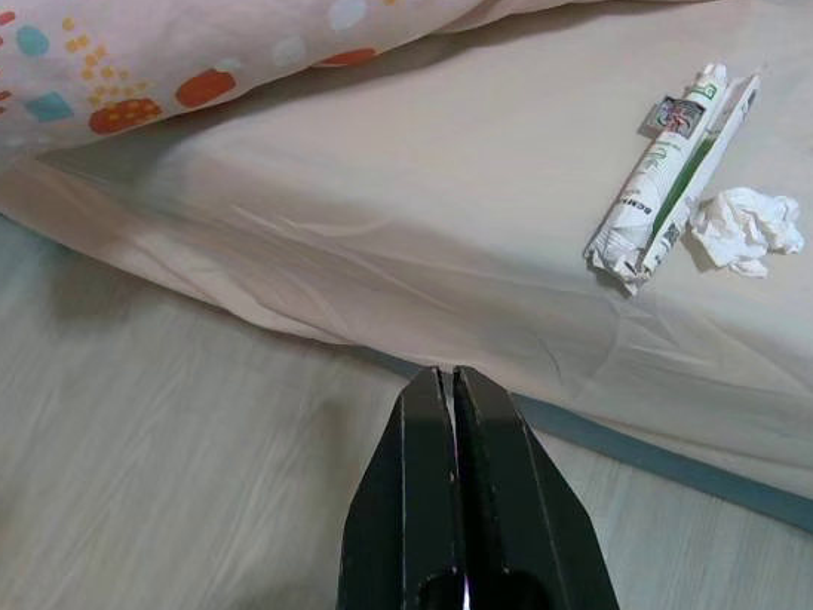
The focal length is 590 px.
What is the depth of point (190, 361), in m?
0.76
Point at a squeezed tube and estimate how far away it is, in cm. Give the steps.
Location: (669, 166)
Opposite edges: (641, 156), (702, 189)
Apparent size = √((702 - 641)² + (189 - 156)²) = 69 px
Real size ≈ 3.5 cm
Depth = focal length × real size / apparent size = 590 × 3.5 / 69 = 29.9 cm
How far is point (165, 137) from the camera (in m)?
0.36
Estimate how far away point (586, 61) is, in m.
0.34
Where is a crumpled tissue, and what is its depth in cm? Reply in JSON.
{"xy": [748, 229], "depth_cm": 28.9}
